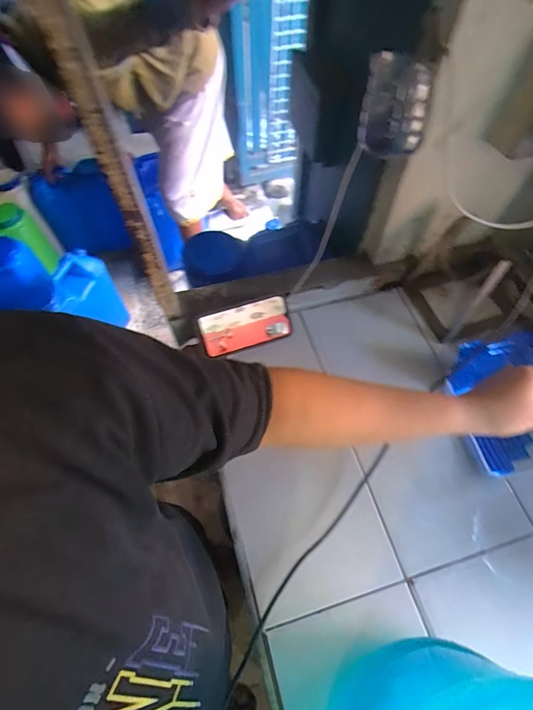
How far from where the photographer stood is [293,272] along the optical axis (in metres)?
0.661

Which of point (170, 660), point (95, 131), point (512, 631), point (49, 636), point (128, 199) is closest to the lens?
point (49, 636)

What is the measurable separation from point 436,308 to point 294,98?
1.982ft

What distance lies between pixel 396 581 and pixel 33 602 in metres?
0.472

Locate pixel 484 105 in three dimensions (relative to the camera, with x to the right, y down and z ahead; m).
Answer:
(0.273, -0.312, 0.464)

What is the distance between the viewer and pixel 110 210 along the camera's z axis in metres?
1.283

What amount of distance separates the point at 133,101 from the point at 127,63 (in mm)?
207

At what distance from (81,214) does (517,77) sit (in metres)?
1.295

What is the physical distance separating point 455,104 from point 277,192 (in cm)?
170.6

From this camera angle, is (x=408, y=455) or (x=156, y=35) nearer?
(x=408, y=455)

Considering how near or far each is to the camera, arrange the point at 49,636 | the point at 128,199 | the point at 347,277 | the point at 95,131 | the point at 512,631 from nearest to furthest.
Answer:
the point at 49,636
the point at 95,131
the point at 128,199
the point at 512,631
the point at 347,277

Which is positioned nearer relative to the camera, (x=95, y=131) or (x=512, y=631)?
(x=95, y=131)

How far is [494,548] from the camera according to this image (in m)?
0.506

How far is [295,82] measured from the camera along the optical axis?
31.89 inches

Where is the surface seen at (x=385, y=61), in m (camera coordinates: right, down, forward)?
(0.133, -0.328, 0.415)

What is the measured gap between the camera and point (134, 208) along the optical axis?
1.372 feet

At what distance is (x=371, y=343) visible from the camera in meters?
0.660

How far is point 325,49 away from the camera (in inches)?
32.05

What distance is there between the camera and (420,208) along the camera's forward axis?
1.906 ft

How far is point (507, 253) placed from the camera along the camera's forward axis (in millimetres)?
692

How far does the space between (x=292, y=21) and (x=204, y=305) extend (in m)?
1.806

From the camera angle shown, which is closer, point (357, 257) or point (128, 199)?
point (128, 199)

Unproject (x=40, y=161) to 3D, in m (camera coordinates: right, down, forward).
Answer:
(-0.899, -0.772, 1.477)
